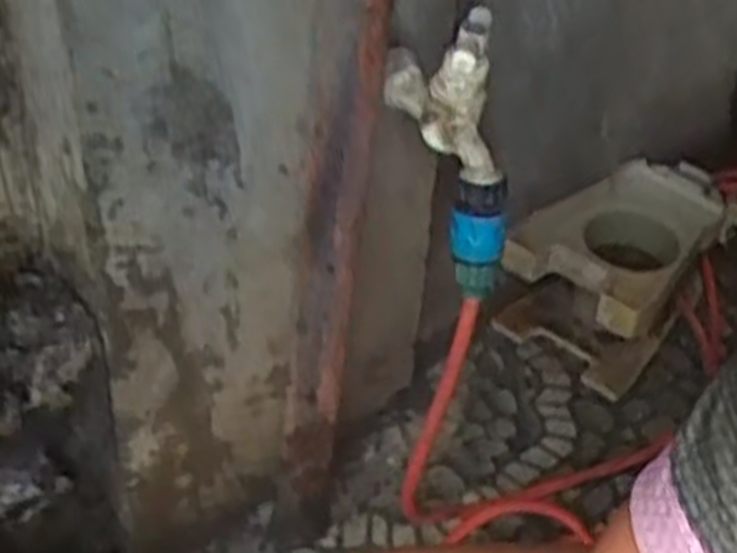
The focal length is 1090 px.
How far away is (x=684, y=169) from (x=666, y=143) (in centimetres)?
5.8

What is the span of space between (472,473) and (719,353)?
326 millimetres

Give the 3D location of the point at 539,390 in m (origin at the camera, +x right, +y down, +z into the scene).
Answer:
(0.166, 0.111, 1.053)

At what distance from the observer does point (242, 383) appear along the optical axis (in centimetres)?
83.1

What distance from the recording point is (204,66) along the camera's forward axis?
673 mm

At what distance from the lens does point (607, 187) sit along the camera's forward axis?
3.663 ft

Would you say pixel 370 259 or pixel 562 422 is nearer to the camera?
pixel 370 259

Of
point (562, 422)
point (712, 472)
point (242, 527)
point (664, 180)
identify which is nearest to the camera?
point (712, 472)

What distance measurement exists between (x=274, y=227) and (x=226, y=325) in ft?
0.257

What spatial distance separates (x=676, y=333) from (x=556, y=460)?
21.6 cm

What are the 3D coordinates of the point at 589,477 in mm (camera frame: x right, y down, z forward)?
(198, 181, 968)

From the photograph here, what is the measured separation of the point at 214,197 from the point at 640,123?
0.571 metres

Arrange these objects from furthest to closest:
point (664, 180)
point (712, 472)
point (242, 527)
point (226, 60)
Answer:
point (664, 180) > point (242, 527) > point (226, 60) > point (712, 472)

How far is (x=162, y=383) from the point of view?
2.530 feet

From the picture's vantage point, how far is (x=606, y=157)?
3.646 ft

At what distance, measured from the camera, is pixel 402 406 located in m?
1.023

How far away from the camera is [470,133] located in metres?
0.648

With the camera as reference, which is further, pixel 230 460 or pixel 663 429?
pixel 663 429

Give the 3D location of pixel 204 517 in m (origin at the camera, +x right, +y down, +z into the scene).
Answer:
(-0.133, 0.197, 0.905)

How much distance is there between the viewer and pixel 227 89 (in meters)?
0.695

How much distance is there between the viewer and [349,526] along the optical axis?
3.032ft

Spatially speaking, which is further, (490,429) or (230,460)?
(490,429)

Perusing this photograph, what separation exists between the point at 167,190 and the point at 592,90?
19.82 inches
